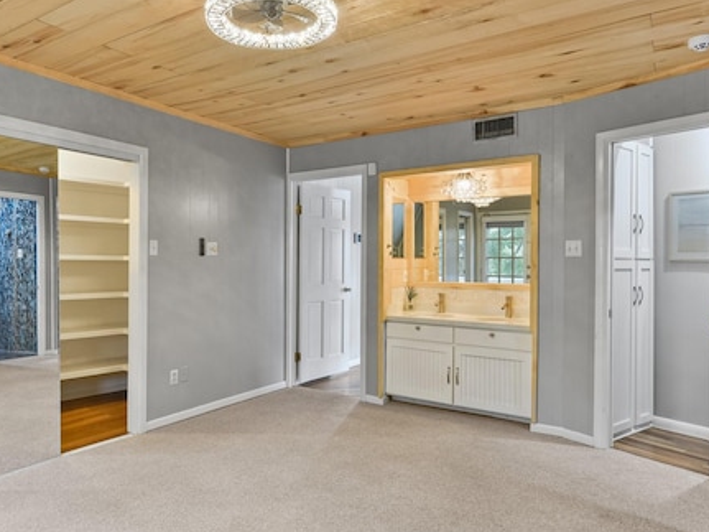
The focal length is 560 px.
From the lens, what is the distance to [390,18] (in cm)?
257

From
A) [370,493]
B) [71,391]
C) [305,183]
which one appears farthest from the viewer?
[305,183]

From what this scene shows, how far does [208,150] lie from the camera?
437cm

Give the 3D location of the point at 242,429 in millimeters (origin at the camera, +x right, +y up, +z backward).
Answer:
(-806, -1160, -3945)

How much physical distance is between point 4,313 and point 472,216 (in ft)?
11.9

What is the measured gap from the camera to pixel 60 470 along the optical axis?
10.2 feet

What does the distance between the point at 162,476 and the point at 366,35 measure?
2589 mm

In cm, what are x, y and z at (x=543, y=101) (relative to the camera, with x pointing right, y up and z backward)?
(130, 115, -400)

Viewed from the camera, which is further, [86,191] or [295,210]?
[295,210]

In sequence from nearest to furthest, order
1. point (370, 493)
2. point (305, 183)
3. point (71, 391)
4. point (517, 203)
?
1. point (370, 493)
2. point (71, 391)
3. point (517, 203)
4. point (305, 183)

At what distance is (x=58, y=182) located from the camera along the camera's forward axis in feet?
11.5

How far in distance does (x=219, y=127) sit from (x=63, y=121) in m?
1.39

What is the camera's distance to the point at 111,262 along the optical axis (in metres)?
3.85

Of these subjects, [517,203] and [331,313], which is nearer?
[517,203]

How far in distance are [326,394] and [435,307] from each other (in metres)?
1.25

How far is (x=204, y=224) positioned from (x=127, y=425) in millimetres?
1590

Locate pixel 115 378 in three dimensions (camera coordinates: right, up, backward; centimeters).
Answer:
(-172, -80, -389)

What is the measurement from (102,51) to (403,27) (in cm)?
161

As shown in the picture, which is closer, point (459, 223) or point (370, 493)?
point (370, 493)

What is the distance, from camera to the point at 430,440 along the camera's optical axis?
3.83 m

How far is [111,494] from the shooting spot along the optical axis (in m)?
2.80

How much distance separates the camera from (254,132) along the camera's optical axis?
15.7ft

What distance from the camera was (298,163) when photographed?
5241 millimetres
